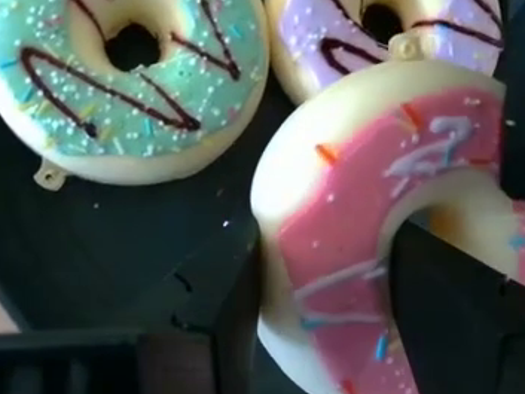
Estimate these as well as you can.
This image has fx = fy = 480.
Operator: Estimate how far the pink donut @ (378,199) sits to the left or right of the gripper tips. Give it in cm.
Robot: 0.7 cm to the right
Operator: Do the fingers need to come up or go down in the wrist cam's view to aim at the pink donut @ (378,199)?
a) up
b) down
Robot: a) up
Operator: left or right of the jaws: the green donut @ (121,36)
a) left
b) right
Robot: a) left
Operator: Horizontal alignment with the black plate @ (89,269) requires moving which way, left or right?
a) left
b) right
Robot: a) left
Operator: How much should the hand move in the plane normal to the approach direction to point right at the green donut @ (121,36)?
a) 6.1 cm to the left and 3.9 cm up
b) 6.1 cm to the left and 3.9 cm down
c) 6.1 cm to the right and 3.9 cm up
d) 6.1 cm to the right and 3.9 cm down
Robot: a) 6.1 cm to the left and 3.9 cm up
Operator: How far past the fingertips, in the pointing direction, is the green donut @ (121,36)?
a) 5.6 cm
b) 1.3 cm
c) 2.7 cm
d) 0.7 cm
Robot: a) 5.6 cm
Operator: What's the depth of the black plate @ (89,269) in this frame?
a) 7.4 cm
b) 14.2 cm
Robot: b) 14.2 cm
